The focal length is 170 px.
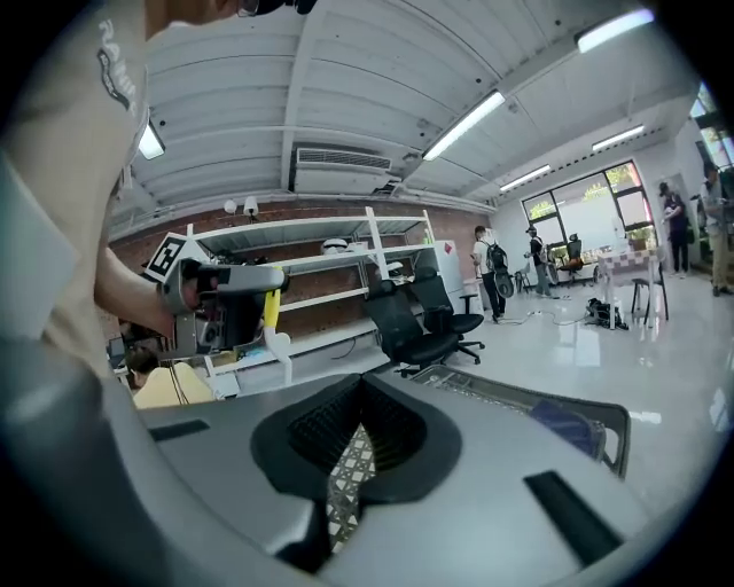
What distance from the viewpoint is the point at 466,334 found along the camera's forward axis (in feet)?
8.004

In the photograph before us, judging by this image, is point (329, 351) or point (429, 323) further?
point (329, 351)

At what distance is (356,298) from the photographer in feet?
8.453

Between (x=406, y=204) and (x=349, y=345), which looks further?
(x=406, y=204)

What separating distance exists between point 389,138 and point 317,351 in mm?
3047

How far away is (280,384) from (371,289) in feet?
4.901

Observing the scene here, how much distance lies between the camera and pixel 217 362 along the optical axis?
49.88 inches

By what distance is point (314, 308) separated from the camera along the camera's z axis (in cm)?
230.4

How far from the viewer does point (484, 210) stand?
4.221 m

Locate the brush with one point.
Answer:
(275, 333)

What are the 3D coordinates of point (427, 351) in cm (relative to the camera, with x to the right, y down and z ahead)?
(45.9, 44.9, 119.0)

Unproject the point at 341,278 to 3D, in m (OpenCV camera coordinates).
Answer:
(-0.339, -0.176, 2.487)

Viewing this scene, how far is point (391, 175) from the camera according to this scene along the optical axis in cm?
253.2

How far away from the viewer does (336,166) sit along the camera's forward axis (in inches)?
78.05

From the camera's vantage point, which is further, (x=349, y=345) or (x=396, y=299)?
(x=349, y=345)

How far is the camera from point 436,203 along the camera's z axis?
3380mm

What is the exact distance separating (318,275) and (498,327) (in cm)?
287.9

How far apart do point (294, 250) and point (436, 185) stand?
3.314 metres
